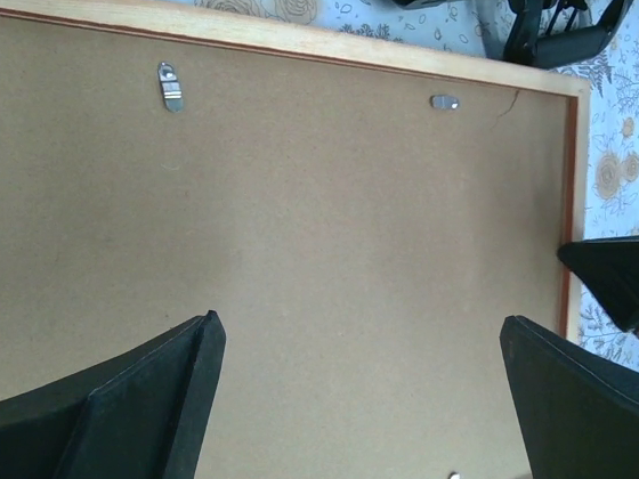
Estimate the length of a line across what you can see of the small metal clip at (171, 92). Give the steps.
Physical span ~ 2.3 cm
Opposite edges: (164, 63), (176, 111)
Span in the image = sqrt((176 - 164)**2 + (111 - 63)**2) = 49 px
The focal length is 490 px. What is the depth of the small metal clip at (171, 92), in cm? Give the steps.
Depth = focal length * physical span / span in the image = 490 * 2.3 / 49 = 23.0 cm
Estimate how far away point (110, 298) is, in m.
0.237
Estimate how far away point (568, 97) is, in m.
0.395
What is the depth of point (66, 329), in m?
0.228
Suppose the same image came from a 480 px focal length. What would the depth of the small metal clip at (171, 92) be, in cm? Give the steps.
Depth = focal length * physical span / span in the image = 480 * 2.3 / 49 = 22.5 cm
